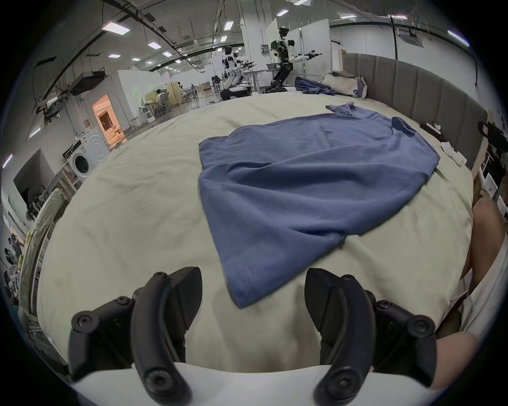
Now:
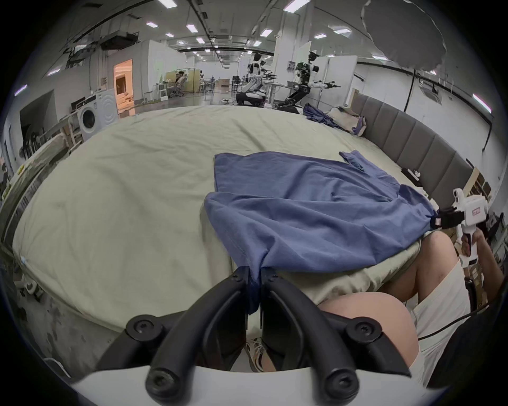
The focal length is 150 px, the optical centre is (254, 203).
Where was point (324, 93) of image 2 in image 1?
[308, 66]
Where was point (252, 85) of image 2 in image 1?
[233, 79]
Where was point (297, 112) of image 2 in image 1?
[286, 90]
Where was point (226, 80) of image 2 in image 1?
[206, 83]
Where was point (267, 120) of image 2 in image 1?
[260, 106]
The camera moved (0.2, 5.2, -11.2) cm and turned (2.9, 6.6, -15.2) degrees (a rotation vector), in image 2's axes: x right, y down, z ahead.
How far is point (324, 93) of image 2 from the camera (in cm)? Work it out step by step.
Match in image 1: (308, 66)
Lens distortion: too large to triangulate
Estimated depth: about 255.9 cm
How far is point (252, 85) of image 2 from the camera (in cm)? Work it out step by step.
Match in image 1: (233, 79)
Lens distortion: too large to triangulate
Estimated depth: about 327.4 cm
